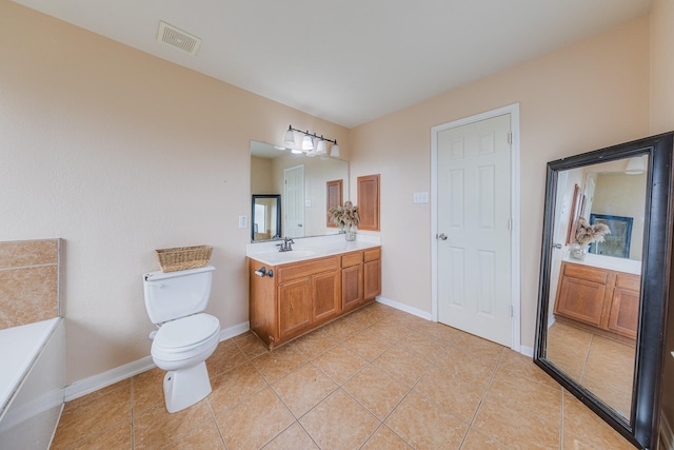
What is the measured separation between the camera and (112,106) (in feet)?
5.33

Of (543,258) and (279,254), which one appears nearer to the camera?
(543,258)

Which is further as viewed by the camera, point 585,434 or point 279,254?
point 279,254

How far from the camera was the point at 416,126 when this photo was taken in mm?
2580

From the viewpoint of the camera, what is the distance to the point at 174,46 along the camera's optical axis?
1.69 meters

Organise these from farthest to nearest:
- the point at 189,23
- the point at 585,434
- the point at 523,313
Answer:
the point at 523,313 → the point at 189,23 → the point at 585,434

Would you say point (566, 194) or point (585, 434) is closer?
point (585, 434)

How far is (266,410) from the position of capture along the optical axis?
4.61ft

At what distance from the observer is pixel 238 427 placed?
4.27 feet

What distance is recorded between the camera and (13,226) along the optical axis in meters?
1.34

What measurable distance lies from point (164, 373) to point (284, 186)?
6.42 ft

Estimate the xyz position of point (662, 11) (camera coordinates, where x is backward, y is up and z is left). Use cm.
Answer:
(-128, 119, -182)

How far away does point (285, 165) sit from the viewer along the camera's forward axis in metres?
2.62

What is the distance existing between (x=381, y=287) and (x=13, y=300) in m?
2.99

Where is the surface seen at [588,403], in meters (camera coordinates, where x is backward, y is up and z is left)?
(-1.39, -1.08, -1.52)

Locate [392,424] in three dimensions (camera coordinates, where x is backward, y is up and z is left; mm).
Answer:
(-1314, -1142, -317)

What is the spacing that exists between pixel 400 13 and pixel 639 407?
8.28 feet

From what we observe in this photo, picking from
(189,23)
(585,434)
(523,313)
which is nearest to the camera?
(585,434)

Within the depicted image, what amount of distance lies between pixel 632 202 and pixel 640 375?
2.99 feet

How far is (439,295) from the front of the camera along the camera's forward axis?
2.46 metres

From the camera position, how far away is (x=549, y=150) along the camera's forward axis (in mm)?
1791

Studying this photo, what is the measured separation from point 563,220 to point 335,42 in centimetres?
209

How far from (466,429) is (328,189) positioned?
258 cm
